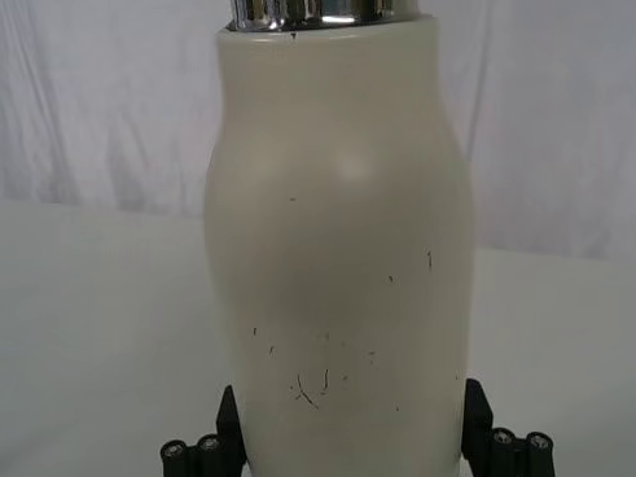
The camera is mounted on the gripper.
Tell me the distance between the camera and the thermos at (336, 250). Report lengths in centimeters.

Roughly 10.4 cm

What is the depth value of the spot at (96, 69)? Report lengths in centimeters.

Roughly 60.8 cm

How far apart are the thermos at (336, 250) and the spot at (479, 458) in real space, point to point? Report lengths in centimeters.

Roughly 8.6 cm

